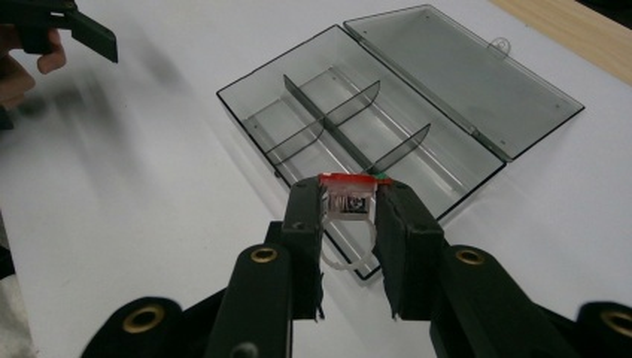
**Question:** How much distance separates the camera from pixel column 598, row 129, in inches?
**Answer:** Approximately 10.4 inches.

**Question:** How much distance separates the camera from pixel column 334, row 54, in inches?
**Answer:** Approximately 12.1 inches.

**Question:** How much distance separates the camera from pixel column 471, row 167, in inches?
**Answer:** Approximately 9.9 inches.

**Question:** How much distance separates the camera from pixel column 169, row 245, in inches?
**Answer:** Approximately 9.9 inches.

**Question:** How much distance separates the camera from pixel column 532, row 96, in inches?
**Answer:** Approximately 11.2 inches.

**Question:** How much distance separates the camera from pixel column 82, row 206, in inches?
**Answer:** Approximately 10.8 inches.

